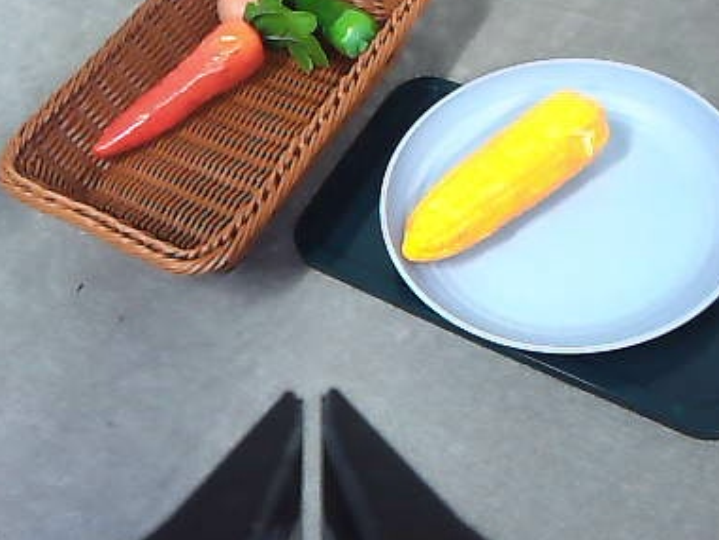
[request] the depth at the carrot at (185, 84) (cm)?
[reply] 55.6 cm
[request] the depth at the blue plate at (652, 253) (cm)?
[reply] 46.5 cm
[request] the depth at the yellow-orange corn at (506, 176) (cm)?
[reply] 46.4 cm
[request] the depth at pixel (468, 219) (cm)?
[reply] 46.4 cm
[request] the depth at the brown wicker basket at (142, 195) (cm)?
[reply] 55.5 cm
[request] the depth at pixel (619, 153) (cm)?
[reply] 50.1 cm
